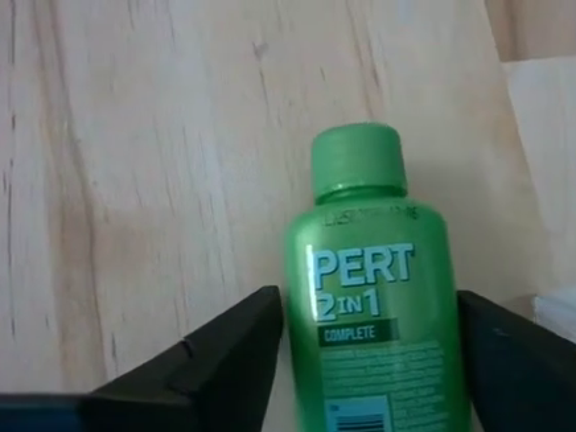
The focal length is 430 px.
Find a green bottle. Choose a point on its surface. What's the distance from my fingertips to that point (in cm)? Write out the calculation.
Where the fingertips would meet: at (366, 316), depth: about 11.0 cm
Green bottle: at (373, 317), depth: about 8.1 cm
Ahead = object depth - fingertip depth = 8.1 - 11.0 = -2.9 cm
Right of the fingertips: about -0.1 cm
Down from the fingertips: about -0.5 cm
Total distance = sqrt(ahead^2 + right^2 + down^2) = sqrt((-2.9)^2 + (-0.1)^2 + (-0.5)^2) = 2.9 cm
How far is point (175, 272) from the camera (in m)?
0.102
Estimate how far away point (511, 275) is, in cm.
11.4
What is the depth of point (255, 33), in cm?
11.4
